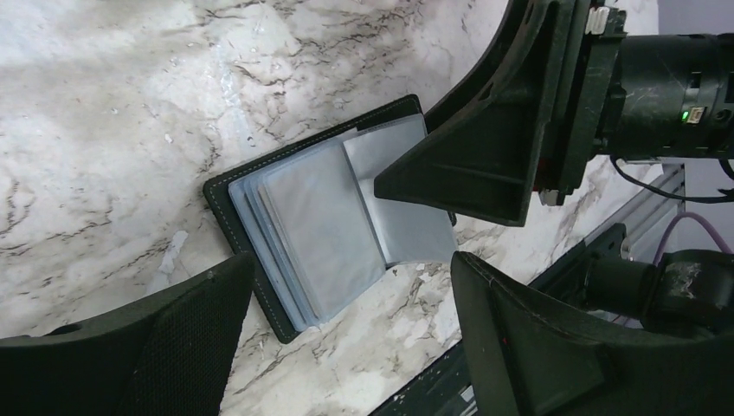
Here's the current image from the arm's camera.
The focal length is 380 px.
Q1. The spot at pixel 633,285 vs the spot at pixel 116,189: how much deeper into the scene is the first?
A1. 215 mm farther.

Q2. The spot at pixel 311,300 vs the spot at pixel 119,243: how much deeper into the scene is the first?
A2. 44 mm farther.

Q3. From where this photo was taken, how far away is the spot at pixel 709,134?
A3. Approximately 164 mm.

Q4. What distance separates the spot at pixel 146,171 from the camera?
A4. 177 mm from the camera.

